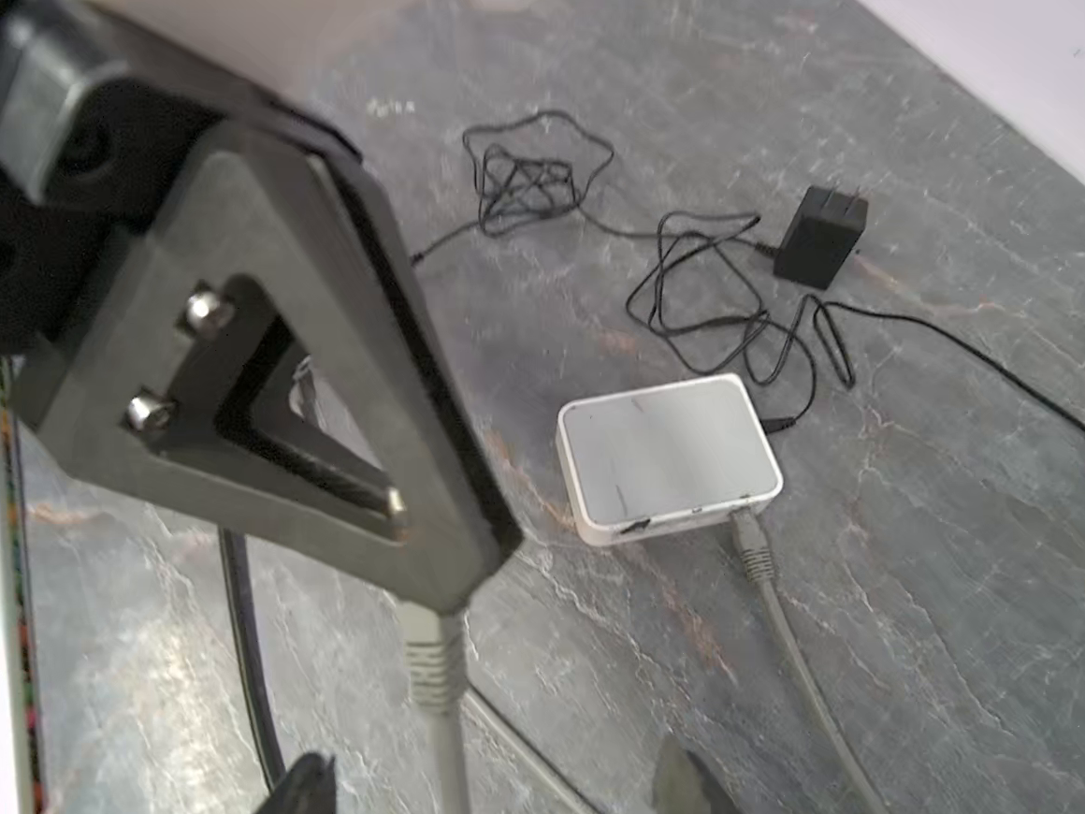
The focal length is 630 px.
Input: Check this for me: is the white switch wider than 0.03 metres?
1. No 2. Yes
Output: 2. Yes
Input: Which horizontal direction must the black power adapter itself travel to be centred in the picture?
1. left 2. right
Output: 1. left
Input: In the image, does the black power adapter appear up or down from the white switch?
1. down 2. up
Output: 2. up
